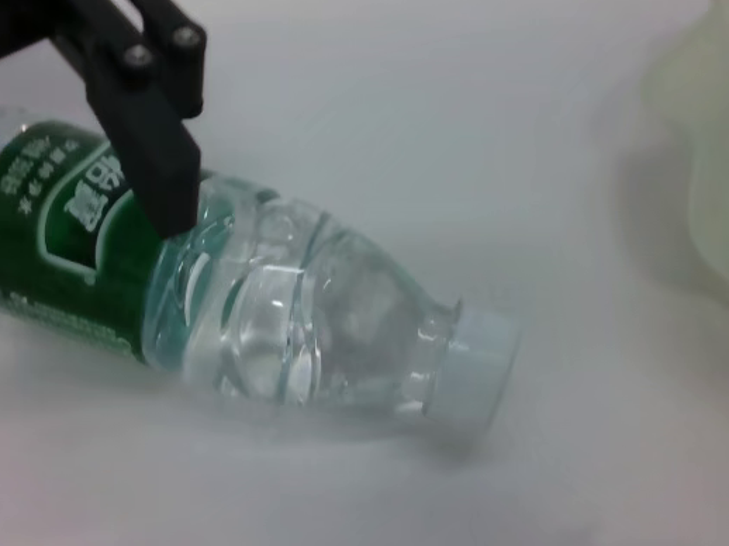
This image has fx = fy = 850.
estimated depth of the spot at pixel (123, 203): 22.5 centimetres
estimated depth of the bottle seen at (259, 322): 22.4 centimetres
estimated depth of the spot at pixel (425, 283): 29.2 centimetres
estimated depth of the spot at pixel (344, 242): 23.1 centimetres
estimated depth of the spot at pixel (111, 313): 22.7 centimetres
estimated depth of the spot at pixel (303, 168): 32.3 centimetres
